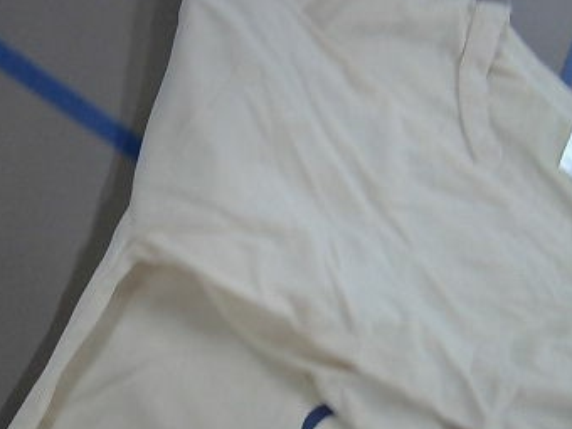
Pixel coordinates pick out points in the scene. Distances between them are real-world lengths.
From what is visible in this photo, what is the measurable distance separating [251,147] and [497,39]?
16.5 cm

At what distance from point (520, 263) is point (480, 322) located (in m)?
0.043

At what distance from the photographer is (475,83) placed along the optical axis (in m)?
0.425

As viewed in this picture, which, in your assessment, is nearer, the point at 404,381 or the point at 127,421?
the point at 127,421

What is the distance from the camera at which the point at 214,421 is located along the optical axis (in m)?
0.328

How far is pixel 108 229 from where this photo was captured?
12.55 inches

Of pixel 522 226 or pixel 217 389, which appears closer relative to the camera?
pixel 217 389

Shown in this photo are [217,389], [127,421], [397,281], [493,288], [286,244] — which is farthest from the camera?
[493,288]

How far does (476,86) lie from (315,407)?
0.190 m

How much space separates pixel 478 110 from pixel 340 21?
0.090 meters

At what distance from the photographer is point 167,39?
34.5 cm

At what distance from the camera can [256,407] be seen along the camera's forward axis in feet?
1.109

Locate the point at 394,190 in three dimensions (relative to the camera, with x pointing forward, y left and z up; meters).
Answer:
(0.387, -0.052, 0.011)

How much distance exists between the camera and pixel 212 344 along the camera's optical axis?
0.333 m

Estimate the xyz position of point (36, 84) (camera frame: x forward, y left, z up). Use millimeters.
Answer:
(313, 101, 53)

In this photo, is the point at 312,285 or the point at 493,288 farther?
the point at 493,288

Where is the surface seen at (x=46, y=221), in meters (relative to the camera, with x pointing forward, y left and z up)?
(0.307, 0.096, -0.002)

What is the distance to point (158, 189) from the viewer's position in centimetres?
32.7

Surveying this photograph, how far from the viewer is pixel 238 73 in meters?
0.354

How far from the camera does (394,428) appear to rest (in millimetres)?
364

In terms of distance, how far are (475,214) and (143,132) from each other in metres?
0.178

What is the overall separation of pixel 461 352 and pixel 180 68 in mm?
192

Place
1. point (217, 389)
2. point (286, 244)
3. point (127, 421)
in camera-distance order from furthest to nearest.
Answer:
point (286, 244), point (217, 389), point (127, 421)
